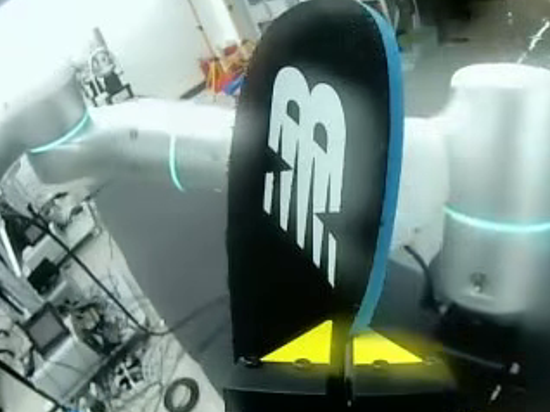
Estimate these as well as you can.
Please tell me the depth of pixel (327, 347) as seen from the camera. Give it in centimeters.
Approx. 9.9 cm.

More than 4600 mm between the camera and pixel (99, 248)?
No.

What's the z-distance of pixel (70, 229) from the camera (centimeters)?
Approx. 321.6 cm.

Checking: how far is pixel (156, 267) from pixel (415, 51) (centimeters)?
Approx. 311.1 cm.

